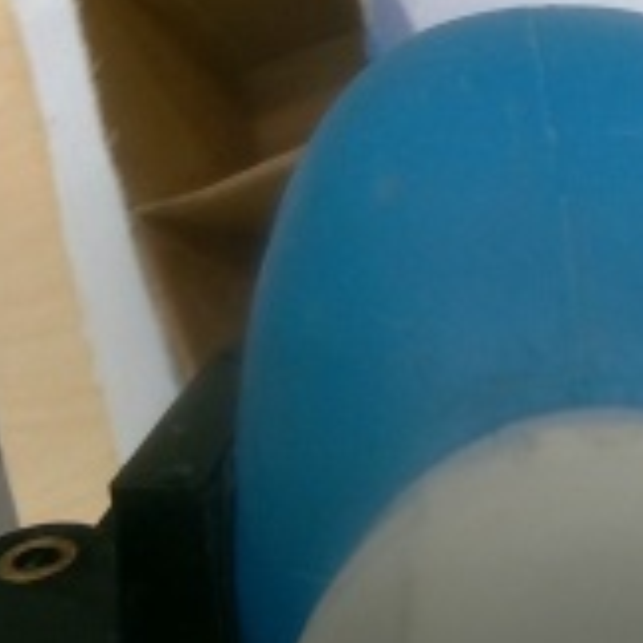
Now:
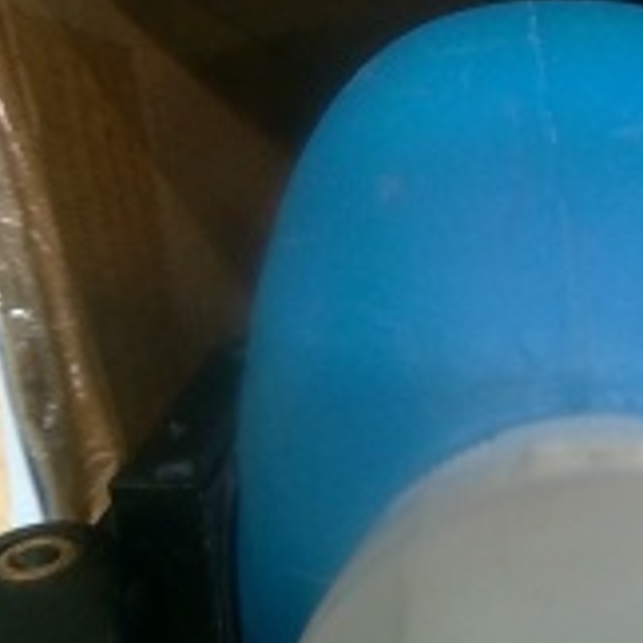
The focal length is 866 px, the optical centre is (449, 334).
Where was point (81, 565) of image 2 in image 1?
on the gripper
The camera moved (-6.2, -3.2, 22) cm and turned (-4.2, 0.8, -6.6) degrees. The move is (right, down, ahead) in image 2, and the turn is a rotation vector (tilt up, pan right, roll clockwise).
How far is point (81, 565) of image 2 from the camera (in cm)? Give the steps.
Same point in image 1: it moves with the camera, so can't triangulate
Depth ≈ 7.2 cm
